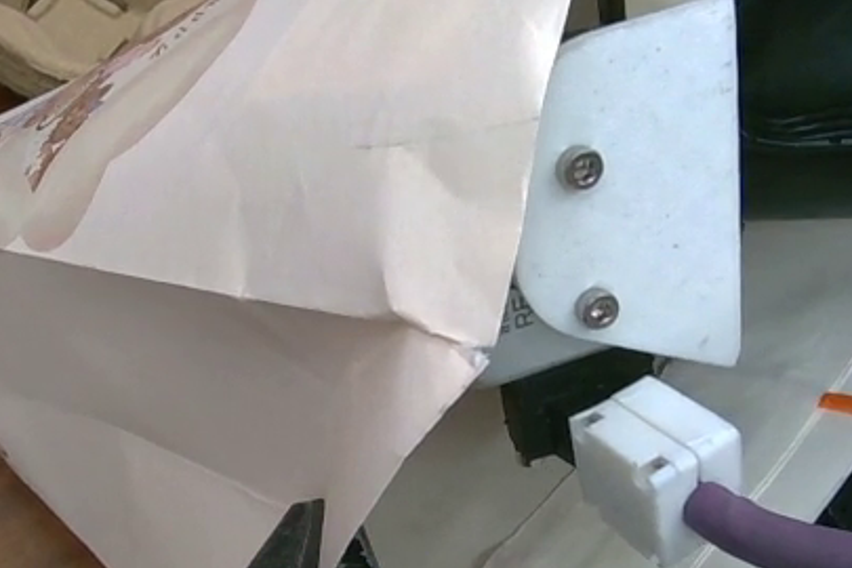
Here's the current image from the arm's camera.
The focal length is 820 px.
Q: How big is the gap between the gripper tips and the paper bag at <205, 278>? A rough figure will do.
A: 2 in
